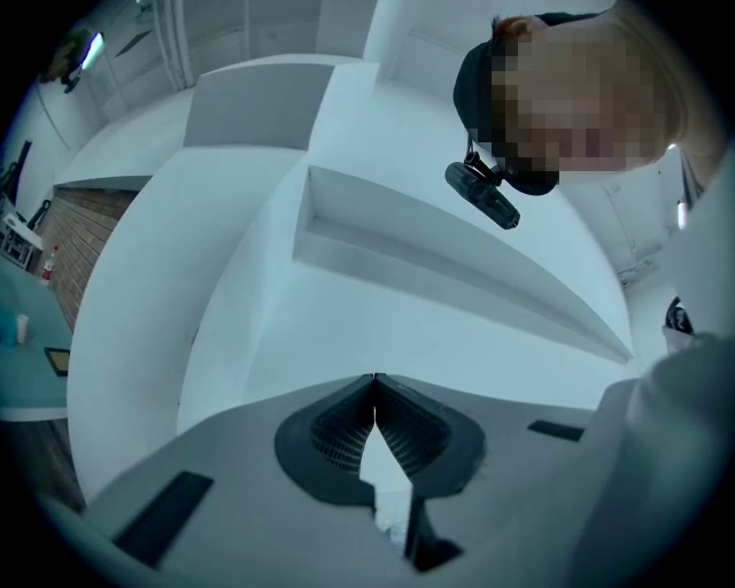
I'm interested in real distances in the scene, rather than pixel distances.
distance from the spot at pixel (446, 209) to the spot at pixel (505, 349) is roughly 421 mm
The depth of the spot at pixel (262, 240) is 217 mm.
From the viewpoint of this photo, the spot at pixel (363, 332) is 340 mm away.
